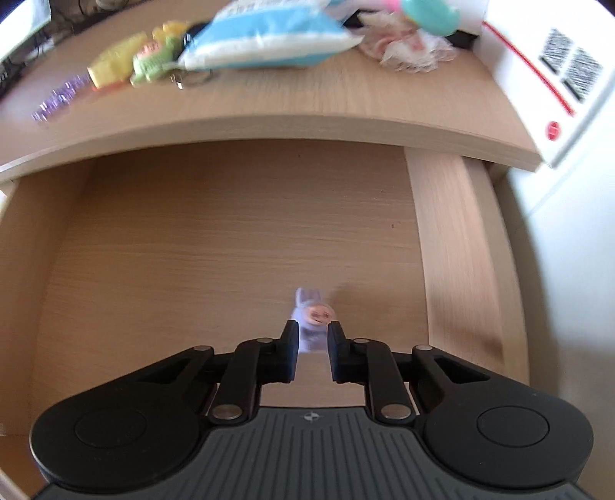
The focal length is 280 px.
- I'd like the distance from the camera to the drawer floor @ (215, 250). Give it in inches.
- 8.9 inches
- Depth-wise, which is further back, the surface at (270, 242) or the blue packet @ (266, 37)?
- the surface at (270, 242)
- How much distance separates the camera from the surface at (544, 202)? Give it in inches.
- 5.1 inches
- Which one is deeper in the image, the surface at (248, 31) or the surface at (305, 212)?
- the surface at (305, 212)
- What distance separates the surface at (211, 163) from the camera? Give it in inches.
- 10.2 inches
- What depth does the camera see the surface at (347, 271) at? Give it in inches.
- 8.7 inches
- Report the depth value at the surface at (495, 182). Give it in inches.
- 6.8 inches
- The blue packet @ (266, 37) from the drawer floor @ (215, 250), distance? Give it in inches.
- 6.5 inches
